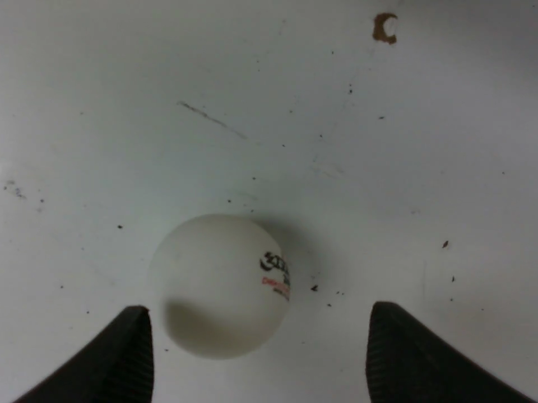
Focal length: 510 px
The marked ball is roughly 3.6 cm across.
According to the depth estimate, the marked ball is 12.7 cm from the camera.
